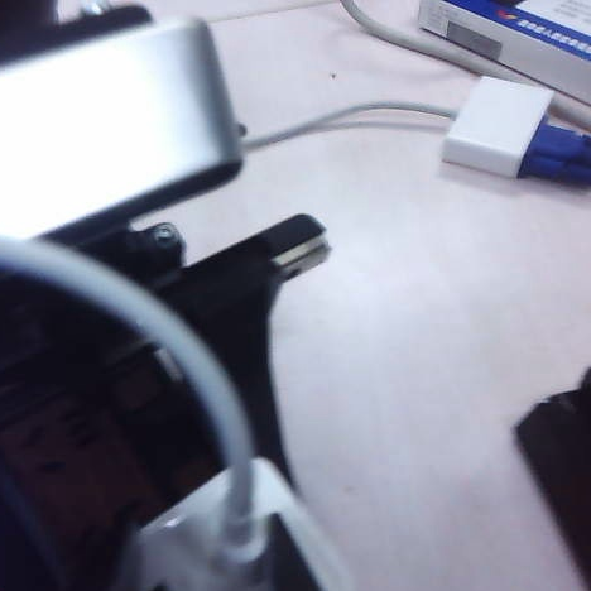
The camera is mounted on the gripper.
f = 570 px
The camera is separated from the blue-white box @ (585, 47) by 31.6 cm.
The lateral move that lines the hand up with the blue-white box @ (585, 47) is 18.5 cm to the right.
The up/down offset of the blue-white box @ (585, 47) from the tool axis, in the end effector's frame, is 3.5 cm up.
